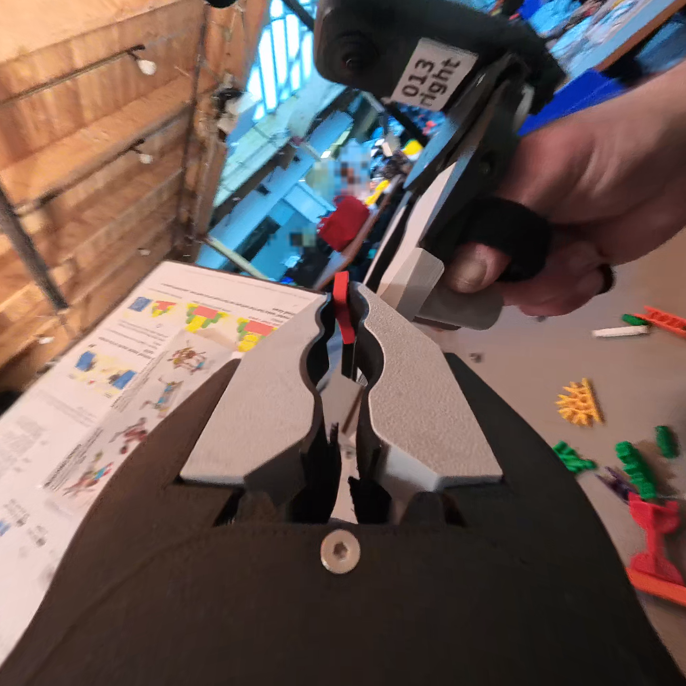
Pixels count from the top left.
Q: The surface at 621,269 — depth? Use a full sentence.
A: Looking through the camera, the surface at 621,269 is about 28.2cm away.
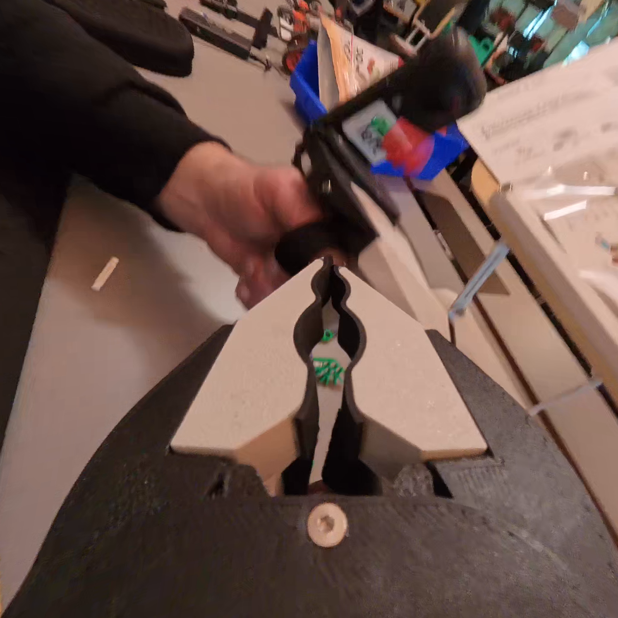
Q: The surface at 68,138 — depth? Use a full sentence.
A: Looking through the camera, the surface at 68,138 is about 26.4cm away.
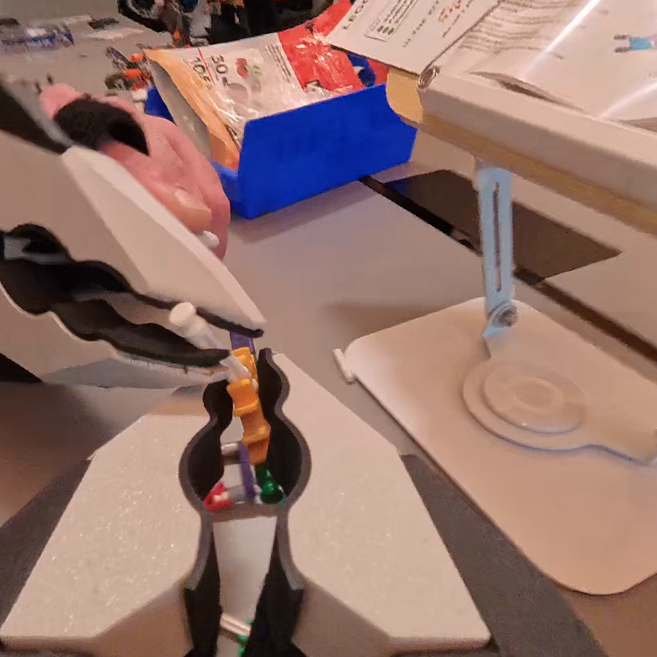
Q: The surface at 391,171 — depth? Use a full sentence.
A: Looking through the camera, the surface at 391,171 is about 69.8cm away.
